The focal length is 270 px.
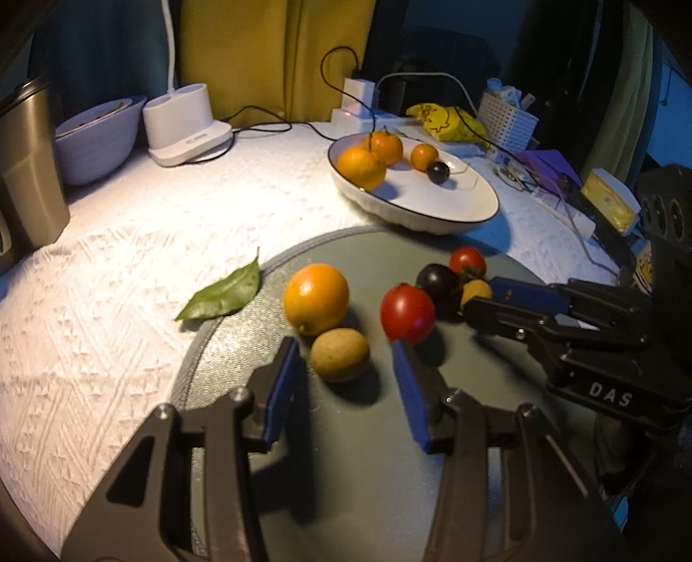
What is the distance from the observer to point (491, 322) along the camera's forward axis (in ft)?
0.422

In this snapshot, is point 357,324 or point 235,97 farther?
point 235,97

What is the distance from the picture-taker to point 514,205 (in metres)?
0.296

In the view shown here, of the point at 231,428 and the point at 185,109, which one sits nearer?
the point at 231,428

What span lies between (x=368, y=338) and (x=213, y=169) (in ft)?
0.770

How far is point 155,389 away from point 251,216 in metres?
0.144

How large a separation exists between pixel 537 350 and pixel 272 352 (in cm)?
13.1

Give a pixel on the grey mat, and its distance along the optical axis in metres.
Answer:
[371, 432], 0.110 metres

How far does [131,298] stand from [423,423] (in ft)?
0.572

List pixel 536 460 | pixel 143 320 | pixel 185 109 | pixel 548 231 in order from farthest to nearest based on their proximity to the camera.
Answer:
pixel 548 231 > pixel 185 109 > pixel 143 320 > pixel 536 460

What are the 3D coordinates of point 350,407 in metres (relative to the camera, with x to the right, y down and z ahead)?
(0.003, 0.062, 0.117)

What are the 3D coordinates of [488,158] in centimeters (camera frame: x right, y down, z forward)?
(26.4, -22.2, 39.6)

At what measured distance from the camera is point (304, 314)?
11.8cm

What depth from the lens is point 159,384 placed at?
0.103 meters

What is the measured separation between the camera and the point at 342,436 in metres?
0.107

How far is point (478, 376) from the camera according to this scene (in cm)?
13.5

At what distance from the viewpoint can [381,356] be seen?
0.449 ft

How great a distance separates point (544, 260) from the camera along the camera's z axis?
0.749 ft
